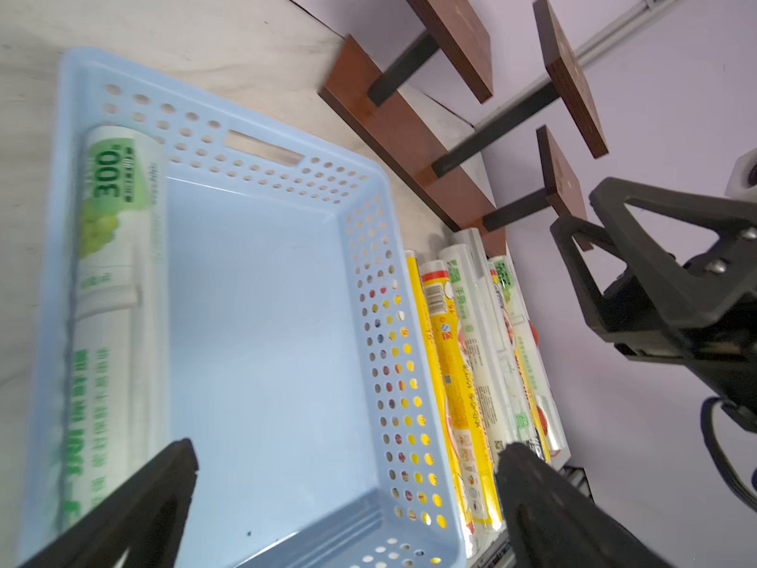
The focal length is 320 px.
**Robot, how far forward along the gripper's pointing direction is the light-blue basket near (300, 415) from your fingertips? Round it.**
14 cm

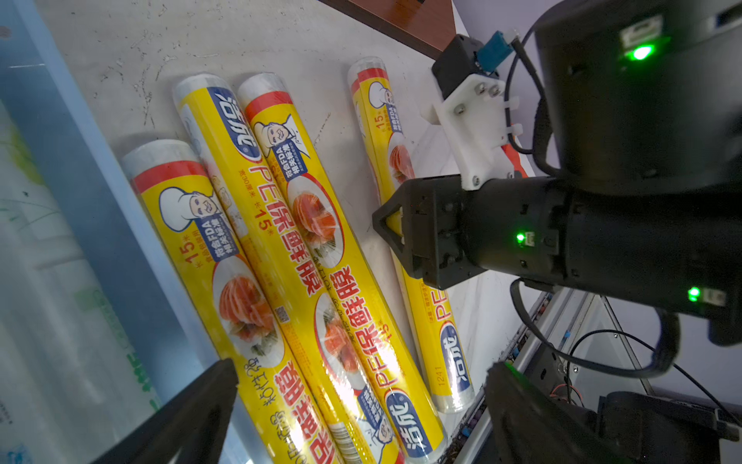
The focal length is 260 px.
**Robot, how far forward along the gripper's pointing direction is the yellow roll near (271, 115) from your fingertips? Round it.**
15 cm

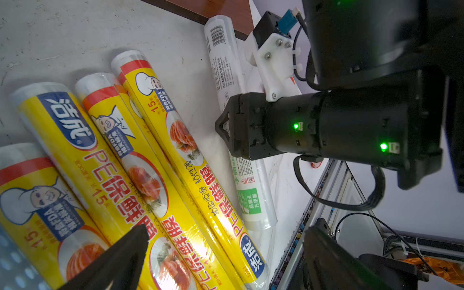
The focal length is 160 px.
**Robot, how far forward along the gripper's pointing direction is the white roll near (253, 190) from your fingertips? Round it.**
12 cm

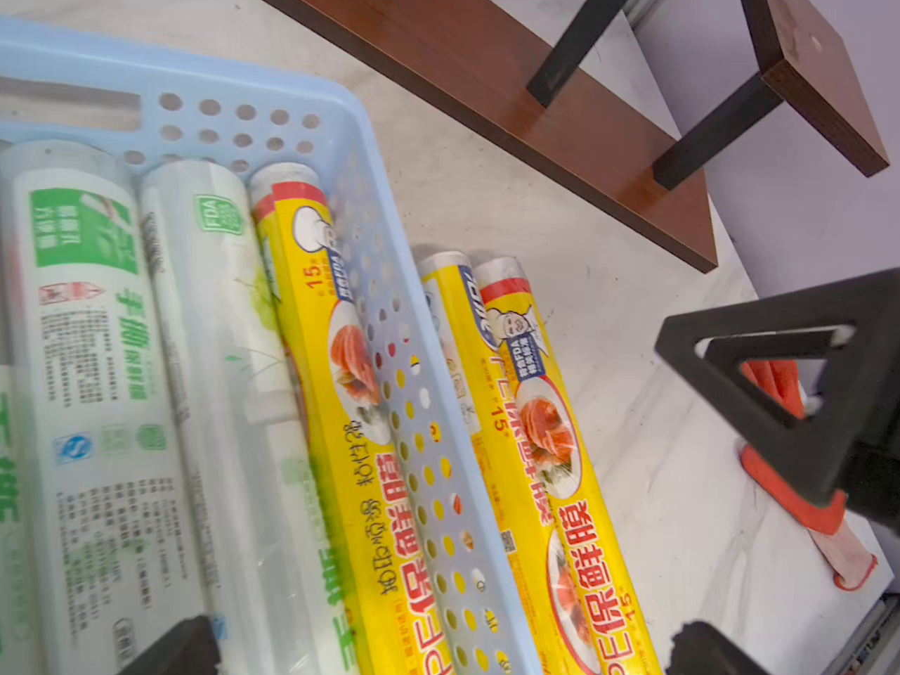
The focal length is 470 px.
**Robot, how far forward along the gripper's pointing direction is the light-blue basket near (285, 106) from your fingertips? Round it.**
18 cm

